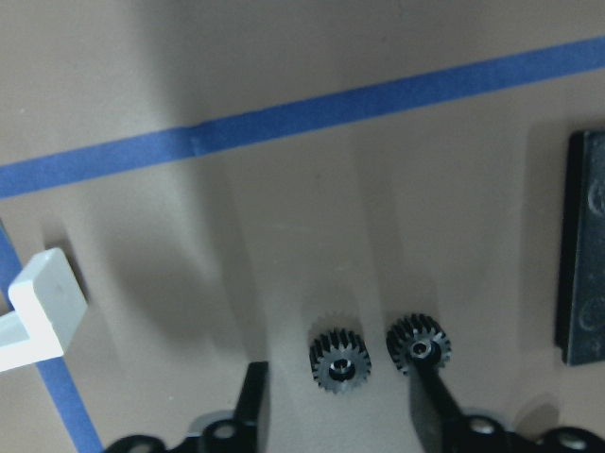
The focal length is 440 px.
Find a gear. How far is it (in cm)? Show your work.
Location: (341, 365)
Edges: (328, 331), (349, 388)
Size in the image = sqrt((349 - 328)^2 + (388 - 331)^2) = 61 px
Actual size: about 2.2 cm
Depth = focal length * actual size / size in the image = 440 * 2.2 / 61 = 15.9 cm
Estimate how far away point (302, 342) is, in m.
0.16
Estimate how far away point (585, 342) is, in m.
0.16
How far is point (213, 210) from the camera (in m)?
0.15
